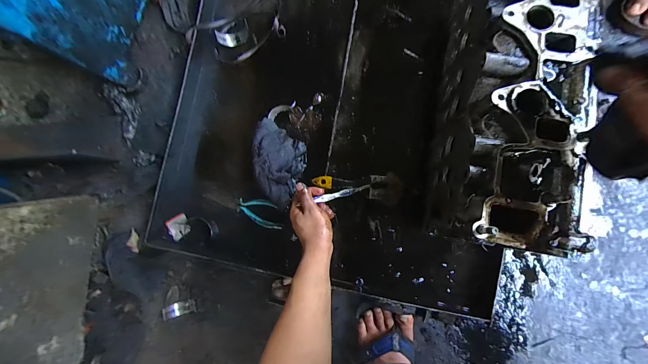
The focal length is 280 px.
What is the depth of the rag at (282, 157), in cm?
56.9
